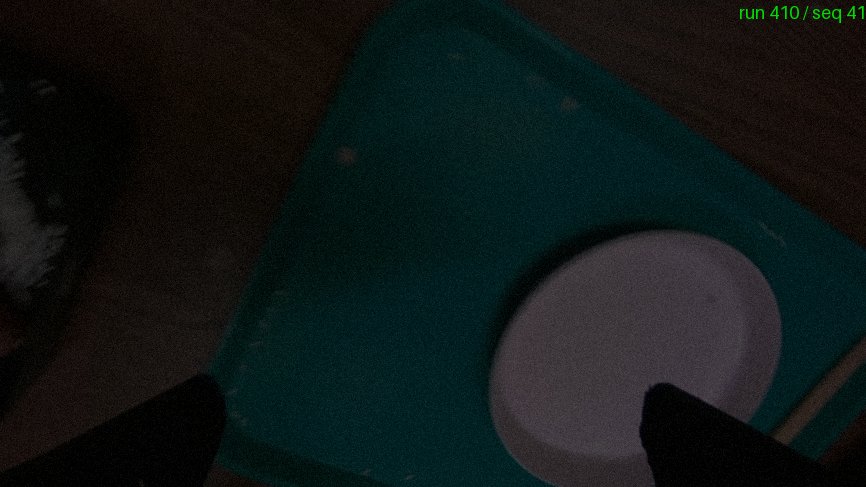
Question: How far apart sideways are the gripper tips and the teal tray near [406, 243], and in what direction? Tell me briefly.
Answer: About 0.6 inches to the left.

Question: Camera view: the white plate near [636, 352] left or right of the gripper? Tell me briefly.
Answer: That's right.

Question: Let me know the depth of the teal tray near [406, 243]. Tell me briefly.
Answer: Its depth is about 9.8 inches.

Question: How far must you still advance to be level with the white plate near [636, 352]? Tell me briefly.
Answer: About 6.2 inches along the axis.

